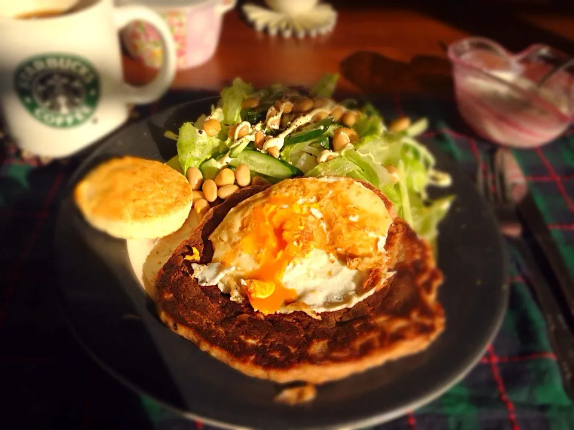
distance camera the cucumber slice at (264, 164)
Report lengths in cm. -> 34.8 centimeters
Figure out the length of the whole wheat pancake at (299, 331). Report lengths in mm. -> 171 millimeters
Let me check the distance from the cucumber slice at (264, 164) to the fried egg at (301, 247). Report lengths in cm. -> 5.0 centimeters
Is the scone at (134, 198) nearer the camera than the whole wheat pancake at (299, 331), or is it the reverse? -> the scone
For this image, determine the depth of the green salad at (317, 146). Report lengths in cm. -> 36.3 centimeters
